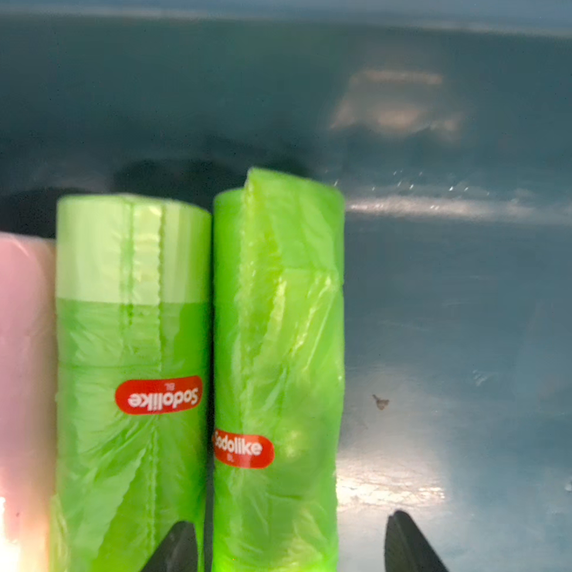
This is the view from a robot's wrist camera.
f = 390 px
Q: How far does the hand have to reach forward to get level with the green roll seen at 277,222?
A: 38 millimeters
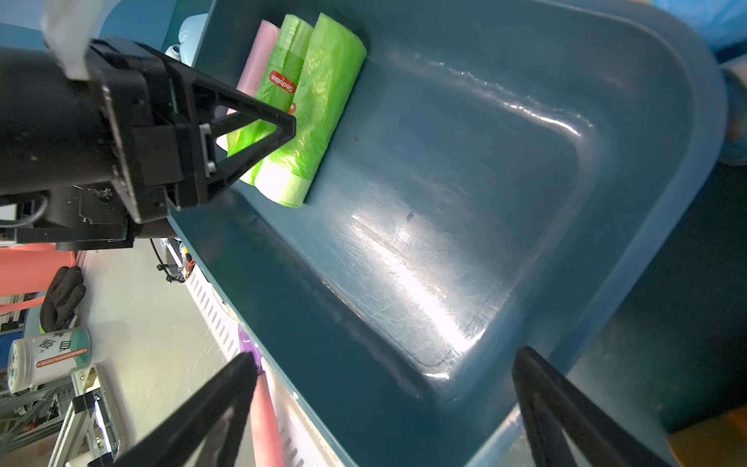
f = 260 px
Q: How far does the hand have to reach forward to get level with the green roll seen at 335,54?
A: 181 millimeters
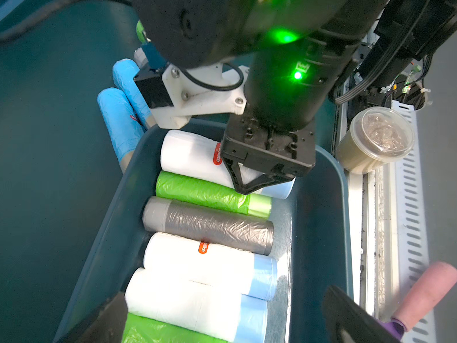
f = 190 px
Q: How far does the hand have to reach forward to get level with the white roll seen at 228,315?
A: 53 millimeters
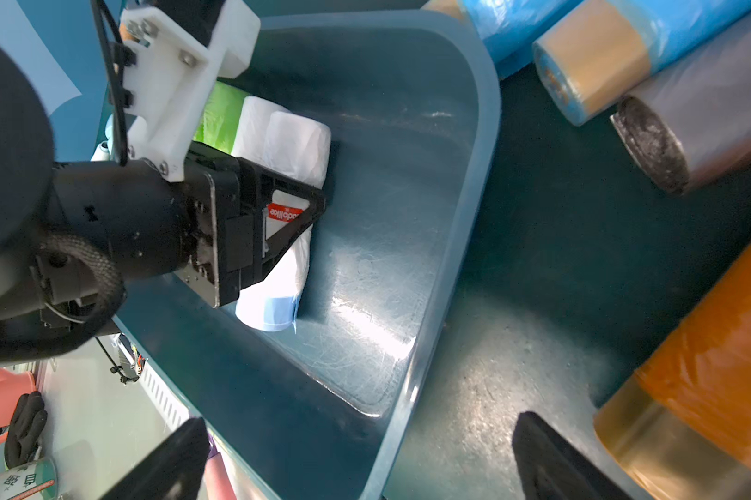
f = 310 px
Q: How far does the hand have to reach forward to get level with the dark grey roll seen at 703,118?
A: 61 millimeters
